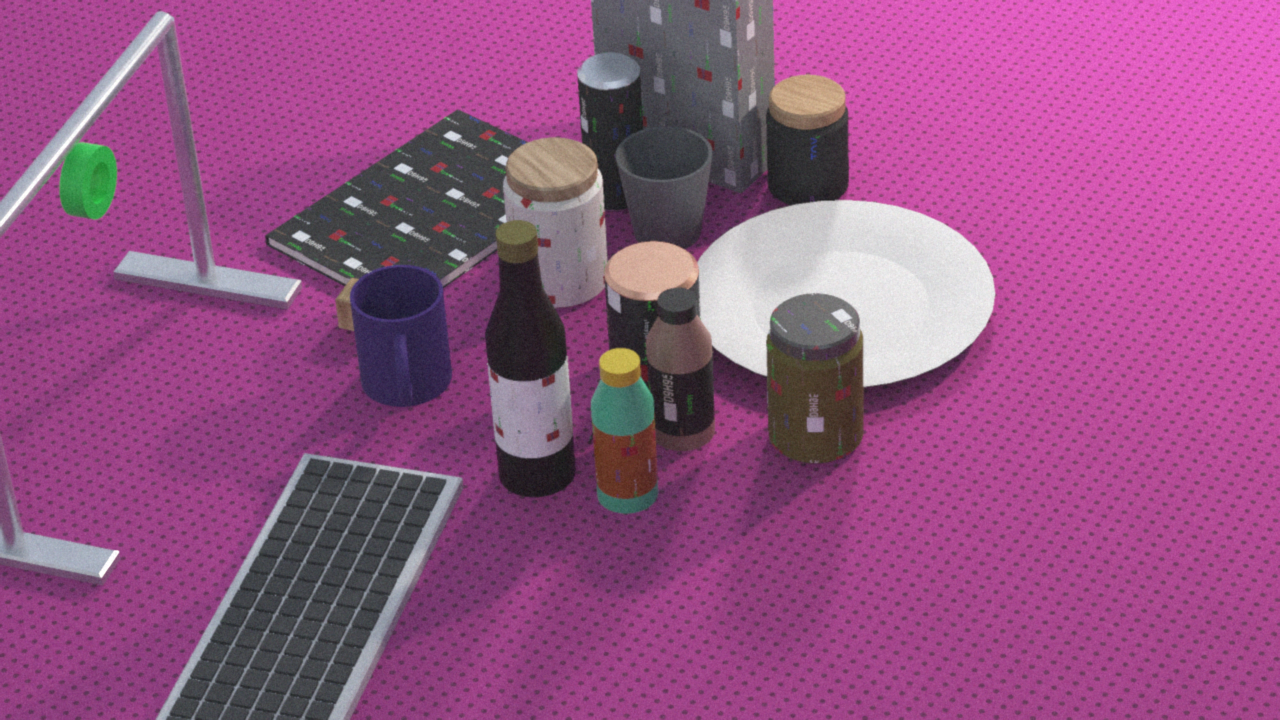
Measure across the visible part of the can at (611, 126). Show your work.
Actual span ~ 14.0 cm
Edges: (607, 53), (616, 211)
Span in the image = sqrt((616 - 607)**2 + (211 - 53)**2) = 158 px
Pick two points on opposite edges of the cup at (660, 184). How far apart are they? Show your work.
Actual span ~ 7.2 cm
Edges: (621, 179), (706, 191)
Span in the image = sqrt((706 - 621)**2 + (191 - 179)**2) = 86 px
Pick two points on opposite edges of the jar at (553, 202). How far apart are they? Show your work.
Actual span ~ 14.0 cm
Edges: (548, 138), (563, 307)
Span in the image = sqrt((563 - 548)**2 + (307 - 138)**2) = 170 px
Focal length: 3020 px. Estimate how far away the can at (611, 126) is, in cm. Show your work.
Distance = focal length * actual span / span in the image = 3020 * 14.0 / 158 = 267.6 cm
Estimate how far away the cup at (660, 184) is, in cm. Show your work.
Distance = focal length * actual span / span in the image = 3020 * 7.2 / 86 = 252.8 cm
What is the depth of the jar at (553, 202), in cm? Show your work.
Distance = focal length * actual span / span in the image = 3020 * 14.0 / 170 = 248.7 cm
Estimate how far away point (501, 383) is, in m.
2.254
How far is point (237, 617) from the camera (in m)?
2.202
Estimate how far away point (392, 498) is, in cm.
229.7
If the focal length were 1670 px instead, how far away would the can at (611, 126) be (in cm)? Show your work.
Distance = focal length * actual span / span in the image = 1670 * 14.0 / 158 = 148.0 cm
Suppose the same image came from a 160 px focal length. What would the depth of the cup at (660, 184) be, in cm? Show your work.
Distance = focal length * actual span / span in the image = 160 * 7.2 / 86 = 13.4 cm
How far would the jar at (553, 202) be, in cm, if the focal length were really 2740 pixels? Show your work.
Distance = focal length * actual span / span in the image = 2740 * 14.0 / 170 = 225.6 cm
